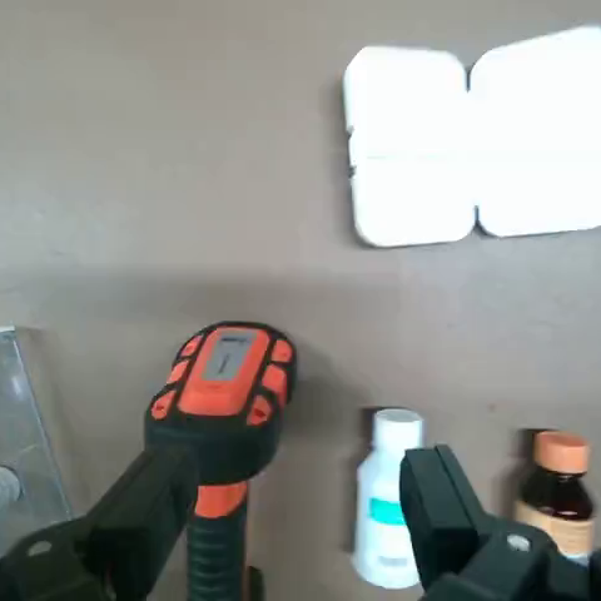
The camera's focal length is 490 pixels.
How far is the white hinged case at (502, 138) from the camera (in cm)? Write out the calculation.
True size ≈ 10.8 cm
Endpoints: (494, 49), (511, 236)
Apparent size = sqrt((511 - 494)^2 + (236 - 49)^2) = 188 px
Depth = focal length * true size / apparent size = 490 * 10.8 / 188 = 28.1 cm
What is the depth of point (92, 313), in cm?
31.8
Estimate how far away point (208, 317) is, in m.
0.315
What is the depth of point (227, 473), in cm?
21.5
